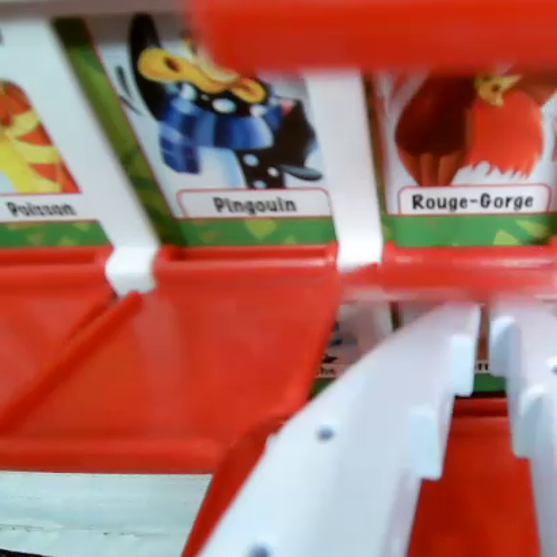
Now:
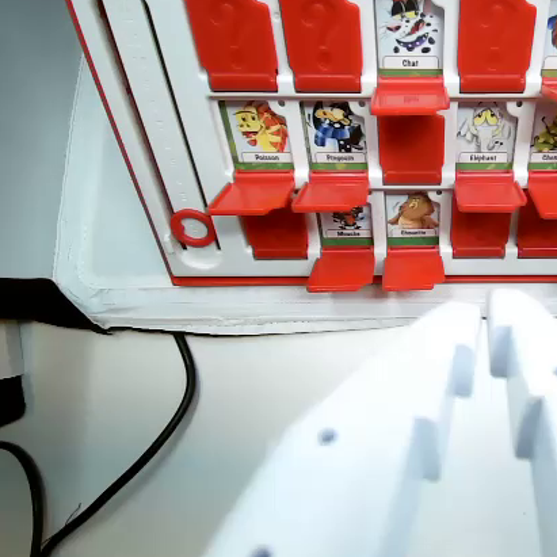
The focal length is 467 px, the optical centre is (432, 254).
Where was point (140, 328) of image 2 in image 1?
out of view
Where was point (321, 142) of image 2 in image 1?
[187, 162]
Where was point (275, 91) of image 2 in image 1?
out of view
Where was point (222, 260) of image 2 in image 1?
hidden
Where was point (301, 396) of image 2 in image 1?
out of view
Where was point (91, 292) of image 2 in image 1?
out of view
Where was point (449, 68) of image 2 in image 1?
out of view
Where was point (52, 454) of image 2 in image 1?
out of view
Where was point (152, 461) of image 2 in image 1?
out of view
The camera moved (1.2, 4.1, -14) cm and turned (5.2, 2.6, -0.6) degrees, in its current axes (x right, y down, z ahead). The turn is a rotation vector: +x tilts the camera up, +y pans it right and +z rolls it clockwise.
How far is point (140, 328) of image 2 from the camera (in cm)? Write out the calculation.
Match in image 1: out of view, so can't triangulate
Depth by eye ~ 24.3 cm
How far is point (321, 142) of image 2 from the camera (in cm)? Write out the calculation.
Match in image 1: (187, 162)
Lens distortion: small
Corrected for the turn = (187, 162) rotated by (-5.2, -2.6, 0.6) degrees = (164, 201)
Shift in x = 164 - 321 = -157 px
Pixels from centre = 164 - 432 = -268 px
Depth = (focal length * move right - pixels from centre * move ahead) / shift = (467 * 1.2 - (-268) * (-14)) / (-157) = (560.4 - 3752) / (-157) = -3191.6 / (-157) = 20.3 cm
